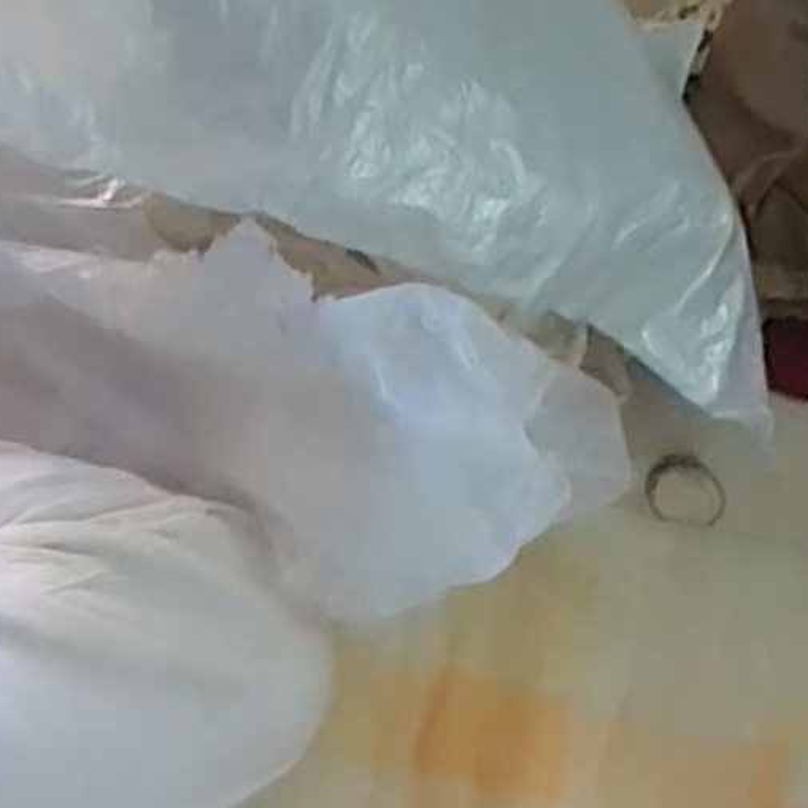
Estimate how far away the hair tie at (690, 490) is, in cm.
63.6
